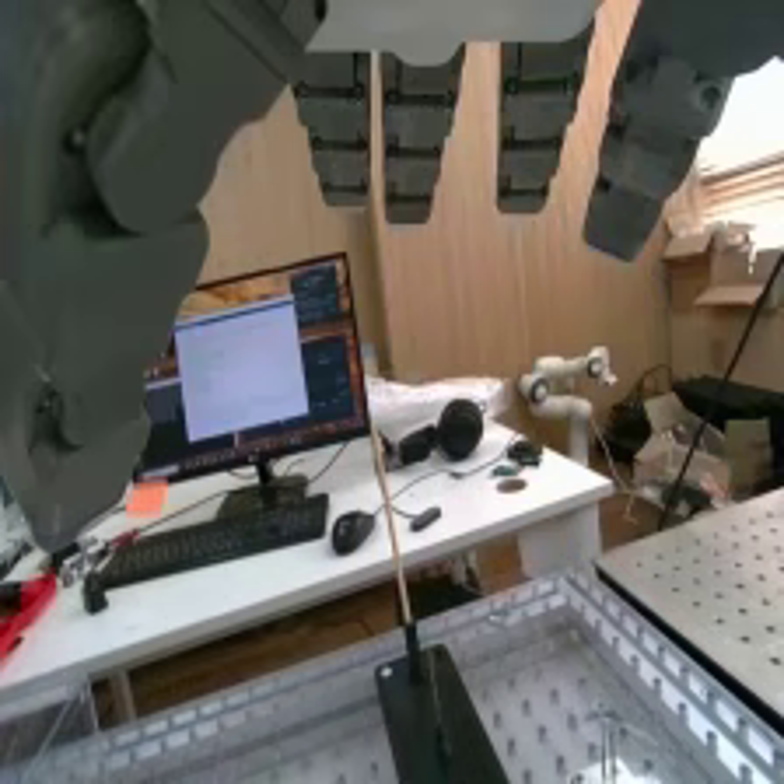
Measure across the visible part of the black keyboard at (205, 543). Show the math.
Real span ≈ 43.3 cm
Edges: (106, 567), (328, 515)
Apparent span = √((328 − 106)² + (567 − 515)²) = 228 px
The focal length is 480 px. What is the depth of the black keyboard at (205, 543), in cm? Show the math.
Depth = focal length × real span ÷ apparent span = 480 × 43.3 ÷ 228 = 91.2 cm
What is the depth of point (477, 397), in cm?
123.3
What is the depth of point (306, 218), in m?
2.646
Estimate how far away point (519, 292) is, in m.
2.744
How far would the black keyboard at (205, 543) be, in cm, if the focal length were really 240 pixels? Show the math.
Depth = focal length × real span ÷ apparent span = 240 × 43.3 ÷ 228 = 45.6 cm
